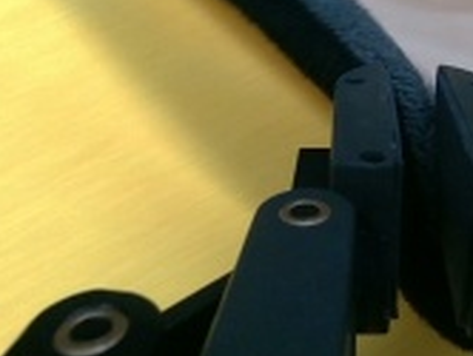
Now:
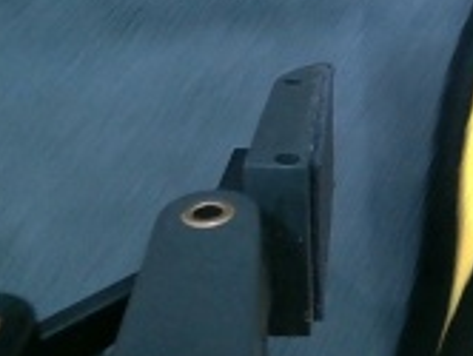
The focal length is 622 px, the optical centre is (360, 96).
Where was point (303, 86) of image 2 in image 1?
on the gripper
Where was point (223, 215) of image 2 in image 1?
on the gripper
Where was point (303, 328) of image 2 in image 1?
on the gripper
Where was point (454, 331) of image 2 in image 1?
moved
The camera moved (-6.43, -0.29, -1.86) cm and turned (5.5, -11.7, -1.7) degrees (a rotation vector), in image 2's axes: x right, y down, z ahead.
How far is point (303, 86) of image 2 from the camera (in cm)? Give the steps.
In image 1: it moves with the camera, so can't triangulate
Depth ≈ 9.6 cm
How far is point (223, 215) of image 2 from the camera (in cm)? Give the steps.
In image 1: it moves with the camera, so can't triangulate
Depth ≈ 6.9 cm
